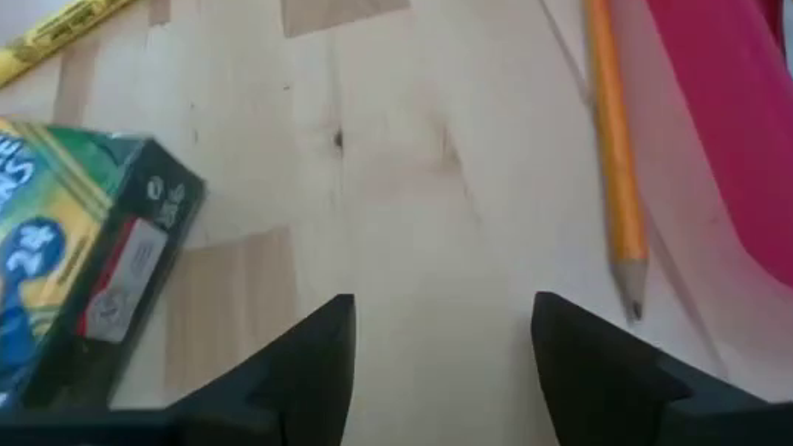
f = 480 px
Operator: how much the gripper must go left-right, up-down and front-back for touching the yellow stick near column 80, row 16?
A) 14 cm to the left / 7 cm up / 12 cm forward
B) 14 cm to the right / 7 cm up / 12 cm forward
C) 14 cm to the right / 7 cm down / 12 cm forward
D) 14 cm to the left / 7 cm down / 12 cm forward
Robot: A
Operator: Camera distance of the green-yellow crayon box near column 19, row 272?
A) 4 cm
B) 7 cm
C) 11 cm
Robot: C
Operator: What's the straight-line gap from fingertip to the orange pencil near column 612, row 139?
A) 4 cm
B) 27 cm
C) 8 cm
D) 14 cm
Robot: C
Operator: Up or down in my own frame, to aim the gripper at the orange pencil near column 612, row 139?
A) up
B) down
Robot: A
